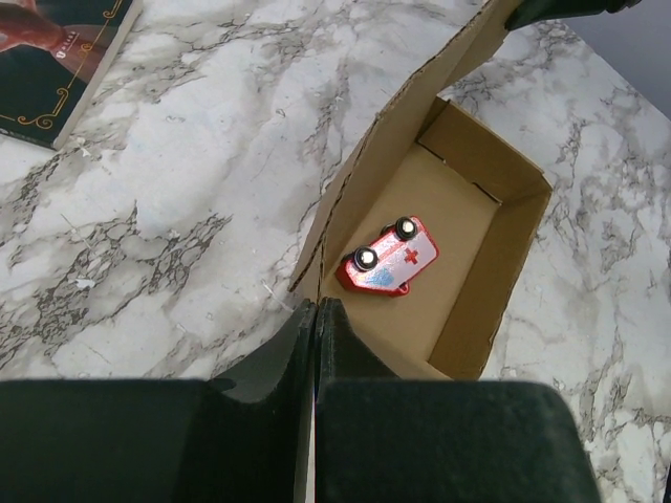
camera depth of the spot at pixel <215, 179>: 11.0 inches
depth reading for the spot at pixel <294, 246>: 11.1 inches
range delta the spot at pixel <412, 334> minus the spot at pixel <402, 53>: -4.8 inches
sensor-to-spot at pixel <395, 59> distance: 15.6 inches
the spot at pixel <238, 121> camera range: 12.0 inches
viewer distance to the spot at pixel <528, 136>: 16.7 inches
